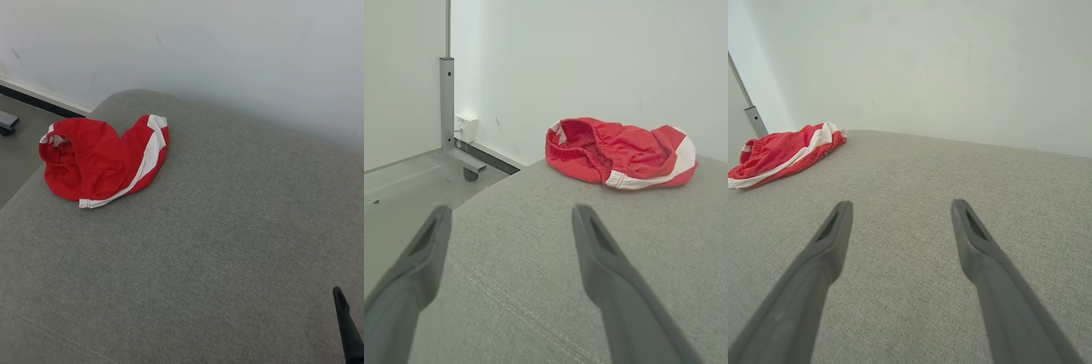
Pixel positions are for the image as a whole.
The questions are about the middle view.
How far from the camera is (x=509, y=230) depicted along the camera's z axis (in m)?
0.32

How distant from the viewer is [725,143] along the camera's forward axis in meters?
0.72

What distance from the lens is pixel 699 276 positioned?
284 mm

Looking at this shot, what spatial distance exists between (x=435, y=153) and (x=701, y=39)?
2.752 ft

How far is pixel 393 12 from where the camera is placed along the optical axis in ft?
2.41

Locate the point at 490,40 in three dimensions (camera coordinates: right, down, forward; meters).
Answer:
(-0.176, -0.450, 0.979)

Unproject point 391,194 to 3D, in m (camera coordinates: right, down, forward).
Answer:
(-0.491, 0.037, 0.911)

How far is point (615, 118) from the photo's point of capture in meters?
0.83

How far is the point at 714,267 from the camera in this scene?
294mm

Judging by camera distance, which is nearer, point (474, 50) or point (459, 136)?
point (474, 50)

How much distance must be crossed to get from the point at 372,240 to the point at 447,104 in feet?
1.60

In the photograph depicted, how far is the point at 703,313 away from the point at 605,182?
174 millimetres

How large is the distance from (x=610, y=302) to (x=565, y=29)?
2.886 feet

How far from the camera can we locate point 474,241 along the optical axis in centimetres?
30.9

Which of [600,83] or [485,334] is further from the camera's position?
[600,83]

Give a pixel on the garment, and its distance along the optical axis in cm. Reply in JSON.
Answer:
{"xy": [620, 153], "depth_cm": 42.6}

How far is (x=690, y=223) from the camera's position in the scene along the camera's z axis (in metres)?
0.35

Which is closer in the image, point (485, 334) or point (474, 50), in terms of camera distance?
point (485, 334)
